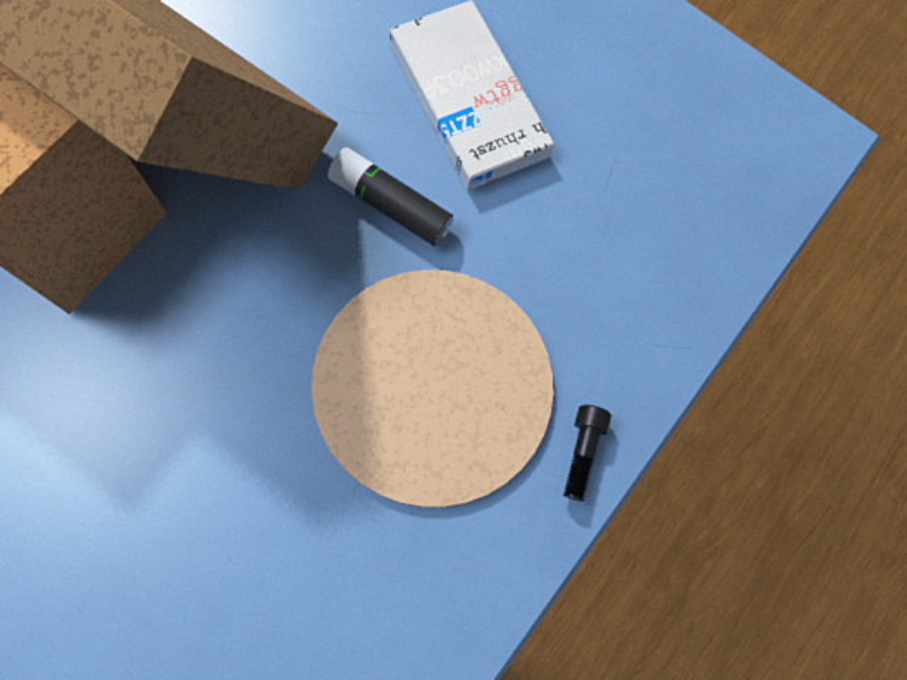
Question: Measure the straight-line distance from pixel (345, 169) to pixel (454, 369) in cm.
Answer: 8.7

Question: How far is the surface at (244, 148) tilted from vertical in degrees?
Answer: 0

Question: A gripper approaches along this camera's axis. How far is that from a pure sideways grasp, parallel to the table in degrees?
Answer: 74

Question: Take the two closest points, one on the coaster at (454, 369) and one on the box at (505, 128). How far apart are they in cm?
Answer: 3.7

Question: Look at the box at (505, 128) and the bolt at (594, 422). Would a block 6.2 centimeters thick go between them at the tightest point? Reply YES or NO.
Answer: YES

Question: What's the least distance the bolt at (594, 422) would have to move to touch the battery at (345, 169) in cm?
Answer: 8.2

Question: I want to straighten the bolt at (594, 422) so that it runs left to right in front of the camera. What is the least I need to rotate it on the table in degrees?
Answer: 73

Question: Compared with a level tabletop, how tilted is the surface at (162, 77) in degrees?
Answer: 29

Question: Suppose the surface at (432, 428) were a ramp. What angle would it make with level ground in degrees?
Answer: 0

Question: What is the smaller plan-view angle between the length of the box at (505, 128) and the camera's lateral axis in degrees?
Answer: 64

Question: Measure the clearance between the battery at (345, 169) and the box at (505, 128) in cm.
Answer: 1.6

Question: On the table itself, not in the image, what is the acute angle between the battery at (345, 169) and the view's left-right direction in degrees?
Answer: 33

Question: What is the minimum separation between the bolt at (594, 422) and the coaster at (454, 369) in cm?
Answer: 0.9

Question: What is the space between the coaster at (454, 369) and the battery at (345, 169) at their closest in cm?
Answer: 1.0

